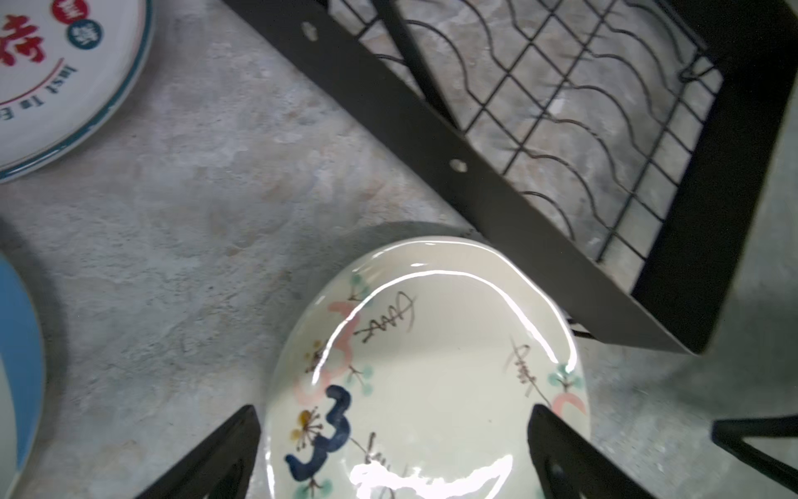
Would the hand remain short of the cream plate at pixel <430, 344> following a 4 cm forward move along its axis?
[A] Yes [B] No
[A] Yes
Determine the lateral and vertical displacement of the end effector required to align it with the red-lettered plate at pixel <73, 45> in the tool frame.
[A] 17.9 cm right, 11.6 cm up [B] 17.9 cm left, 11.6 cm up [C] 17.9 cm right, 11.6 cm down [D] 17.9 cm left, 11.6 cm down
[B] 17.9 cm left, 11.6 cm up
Given the wrist camera frame, should the end effector be moved up or down to point directly at the dish rack at pixel <586, 120>?
[A] up [B] down
[A] up
How far is the cream plate at pixel <430, 344> laterally from where the fingertips are?
[A] 2.6 cm right [B] 2.6 cm left
[A] 2.6 cm right
Is the dish rack at pixel <586, 120> positioned to the left or right of the gripper in this frame?
[A] left [B] right
[B] right
So how far away from us is the red-lettered plate at pixel <73, 45> in this picture?
[A] 32.1 cm [B] 15.8 cm
[B] 15.8 cm
